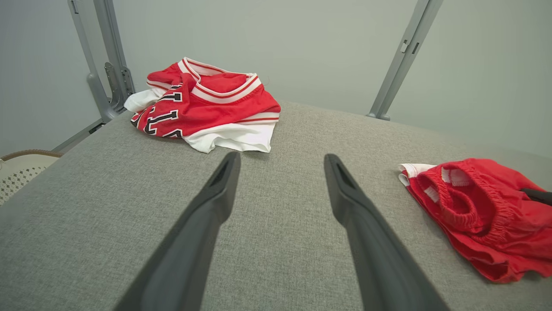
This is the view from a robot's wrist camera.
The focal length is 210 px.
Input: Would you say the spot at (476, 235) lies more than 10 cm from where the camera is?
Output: Yep.
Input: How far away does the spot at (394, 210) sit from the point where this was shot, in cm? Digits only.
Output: 23.8
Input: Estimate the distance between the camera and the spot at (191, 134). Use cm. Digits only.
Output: 26.8
